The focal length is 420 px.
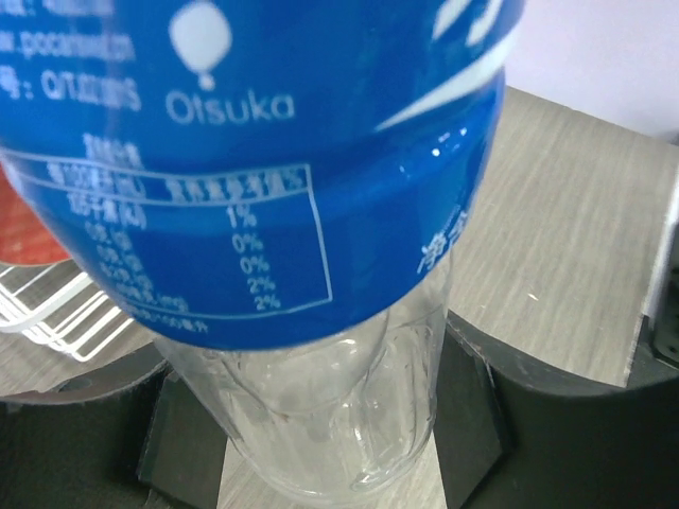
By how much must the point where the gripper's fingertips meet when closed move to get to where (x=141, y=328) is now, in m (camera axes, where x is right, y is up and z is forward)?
(-0.176, -0.046, 0.223)

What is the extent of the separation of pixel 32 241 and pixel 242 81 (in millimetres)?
378

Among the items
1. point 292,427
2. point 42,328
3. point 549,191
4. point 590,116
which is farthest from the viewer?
point 590,116

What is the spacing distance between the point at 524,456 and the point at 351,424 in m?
0.040

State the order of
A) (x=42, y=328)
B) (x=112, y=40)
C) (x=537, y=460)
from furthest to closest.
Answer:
(x=42, y=328)
(x=537, y=460)
(x=112, y=40)

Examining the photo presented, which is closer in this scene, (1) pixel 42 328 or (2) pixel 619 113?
(1) pixel 42 328

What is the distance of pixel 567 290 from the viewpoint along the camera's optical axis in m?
0.414

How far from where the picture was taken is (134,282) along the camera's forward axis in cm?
5.6

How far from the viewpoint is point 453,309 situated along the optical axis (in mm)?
397

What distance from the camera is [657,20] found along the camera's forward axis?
0.521 meters

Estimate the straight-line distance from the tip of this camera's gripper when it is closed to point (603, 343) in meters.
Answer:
0.344

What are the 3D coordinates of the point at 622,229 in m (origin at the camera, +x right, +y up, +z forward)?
(0.318, 0.031, 0.466)

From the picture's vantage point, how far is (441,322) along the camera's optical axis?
0.393 ft

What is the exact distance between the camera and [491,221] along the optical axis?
18.40 inches

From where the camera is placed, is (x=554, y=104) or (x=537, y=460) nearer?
(x=537, y=460)

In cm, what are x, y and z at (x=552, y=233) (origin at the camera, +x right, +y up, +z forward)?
(23.4, 2.5, 45.8)

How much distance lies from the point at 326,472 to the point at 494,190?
45.8cm

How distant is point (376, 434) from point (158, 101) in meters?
0.086

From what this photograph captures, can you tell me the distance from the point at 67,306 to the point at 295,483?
13.90 inches

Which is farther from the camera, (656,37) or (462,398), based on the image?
(656,37)

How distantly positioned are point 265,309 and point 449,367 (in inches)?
2.74

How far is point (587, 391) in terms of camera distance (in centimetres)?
6.7

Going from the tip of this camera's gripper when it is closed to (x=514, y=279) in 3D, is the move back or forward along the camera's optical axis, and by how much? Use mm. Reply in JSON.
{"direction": "forward", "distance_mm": 271}

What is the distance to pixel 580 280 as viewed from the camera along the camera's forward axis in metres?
0.422

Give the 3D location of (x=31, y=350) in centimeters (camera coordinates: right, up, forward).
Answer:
(-26.6, -8.1, 35.4)

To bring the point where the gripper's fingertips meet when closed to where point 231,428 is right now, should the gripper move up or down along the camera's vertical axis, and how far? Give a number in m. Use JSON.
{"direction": "down", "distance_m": 0.024}

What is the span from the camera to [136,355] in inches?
3.62
